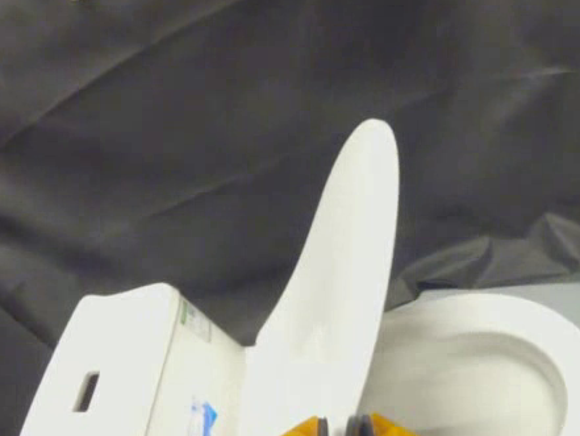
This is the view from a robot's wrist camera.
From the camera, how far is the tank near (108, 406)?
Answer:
About 39.1 centimetres from the camera.
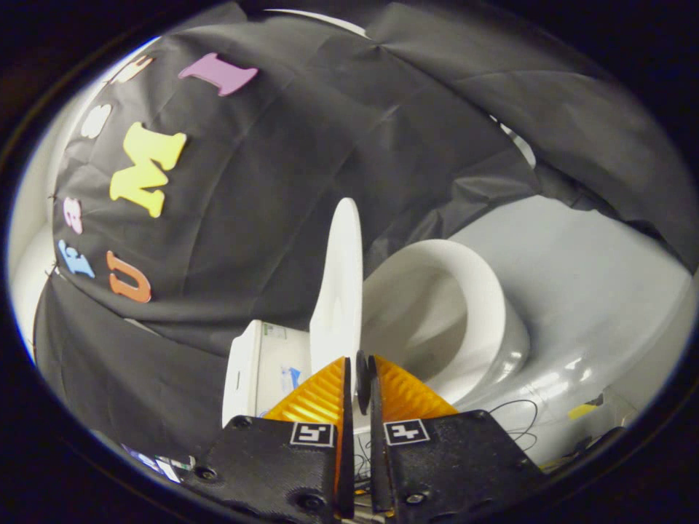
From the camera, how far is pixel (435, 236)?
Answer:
About 109.3 centimetres from the camera.
